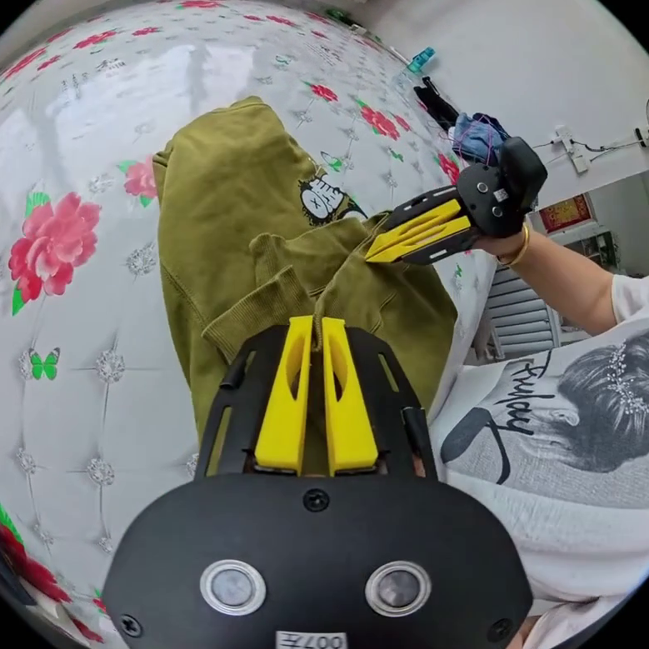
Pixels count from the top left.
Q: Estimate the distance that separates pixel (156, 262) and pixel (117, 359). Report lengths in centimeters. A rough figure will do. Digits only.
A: 12
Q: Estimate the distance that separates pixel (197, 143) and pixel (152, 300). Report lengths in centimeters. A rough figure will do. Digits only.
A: 19
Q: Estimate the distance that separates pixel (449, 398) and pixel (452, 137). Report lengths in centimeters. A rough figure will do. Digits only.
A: 110
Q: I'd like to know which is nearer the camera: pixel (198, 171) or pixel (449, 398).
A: pixel (198, 171)
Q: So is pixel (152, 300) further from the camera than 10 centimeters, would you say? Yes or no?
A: Yes.
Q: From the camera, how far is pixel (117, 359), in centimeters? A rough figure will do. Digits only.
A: 18
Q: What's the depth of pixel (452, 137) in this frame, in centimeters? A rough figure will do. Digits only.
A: 76
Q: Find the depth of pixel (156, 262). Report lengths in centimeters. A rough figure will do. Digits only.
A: 22
